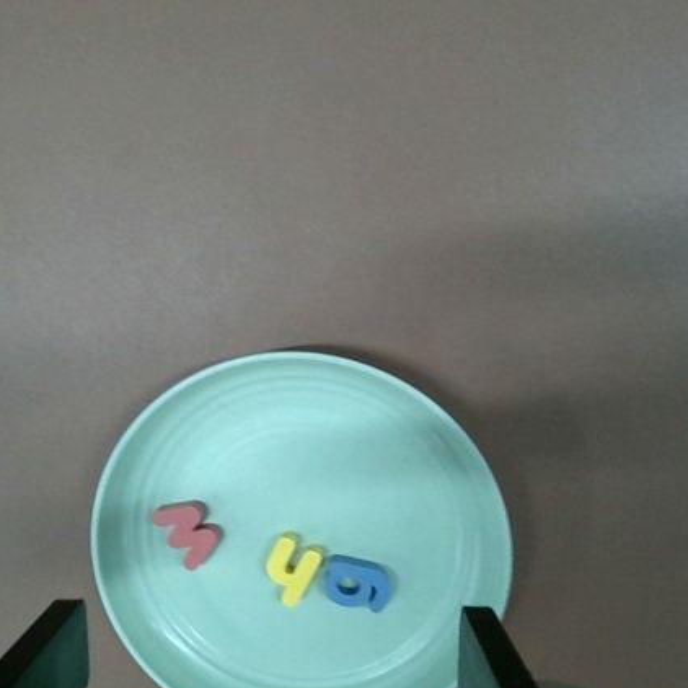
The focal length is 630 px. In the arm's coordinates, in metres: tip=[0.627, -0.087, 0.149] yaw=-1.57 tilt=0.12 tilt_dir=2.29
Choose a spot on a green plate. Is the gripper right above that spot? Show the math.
Green plate: at (441, 473)
Going straight down, the gripper lands at: (320, 474)
Error right in the picture: about 0.058 m
Error up in the picture: about 0.001 m
Picture right, in the arm's axes = (cos(yaw), sin(yaw)) = (cos(-1.57), sin(-1.57)) = (0.001, -1.000)
Picture up, in the arm's axes = (-sin(yaw), cos(yaw)) = (1.000, 0.001)
Move = error right * picture right + error up * picture up = 0.058 * (0.001, -1.000) + 0.001 * (1.000, 0.001) = (0.001, -0.058) m
New position = tip + move = (0.627, -0.087) + (0.001, -0.058) = (0.628, -0.145) m
Length of the move = sqrt(0.001^2 + (-0.058)^2) = 0.058 m
Lined up (within 0.02 m)? 0.058 >= 0.02, so no
